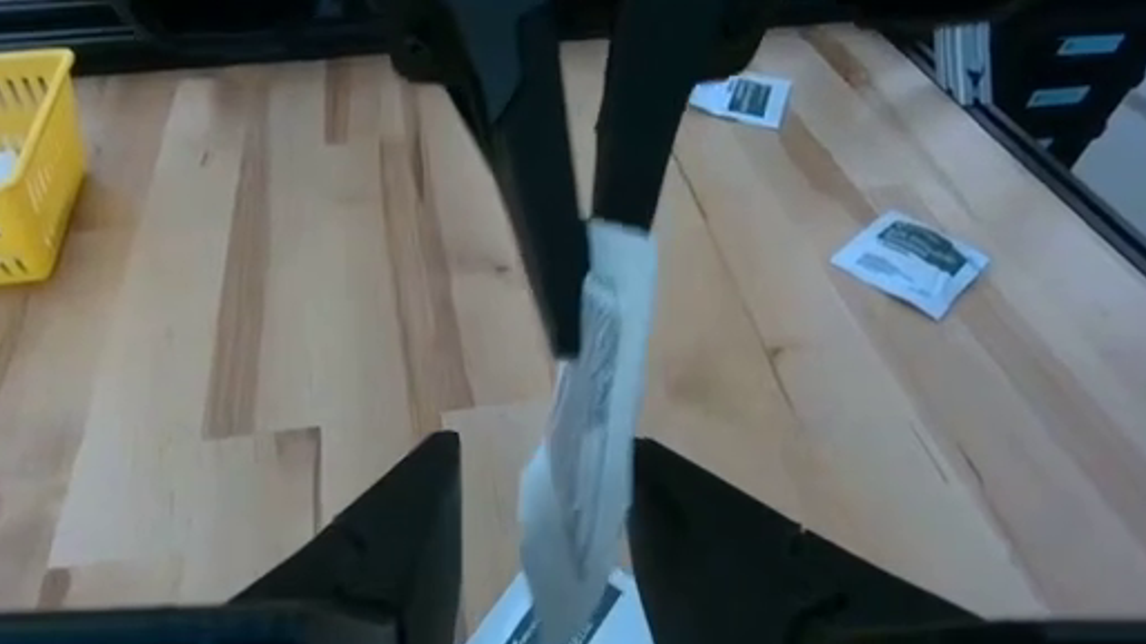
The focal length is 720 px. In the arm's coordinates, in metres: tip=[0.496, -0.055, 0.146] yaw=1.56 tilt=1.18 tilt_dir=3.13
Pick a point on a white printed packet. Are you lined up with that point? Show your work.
White printed packet: at (904, 257)
Where the gripper would land if lowered straight down: (552, 466)
Error right in the image ≈ 0.176 m
Error up in the image ≈ 0.194 m
Image right, in the arm's axes = (cos(yaw), sin(yaw)) = (cos(1.56), sin(1.56)) = (0.011, 1.000)
Image up, in the arm's axes = (-sin(yaw), cos(yaw)) = (-1.000, 0.011)
Move = error right × image right + error up × image up = 0.176 × (0.011, 1.000) + 0.194 × (-1.000, 0.011) = (-0.192, 0.178) m
Goal = tip + move = (0.496, -0.055) + (-0.192, 0.178) = (0.304, 0.123) m
Distance to move = √((-0.192)² + 0.178²) = 0.262 m
Lined up (within 0.02 m)? 0.262 ≥ 0.02, so no
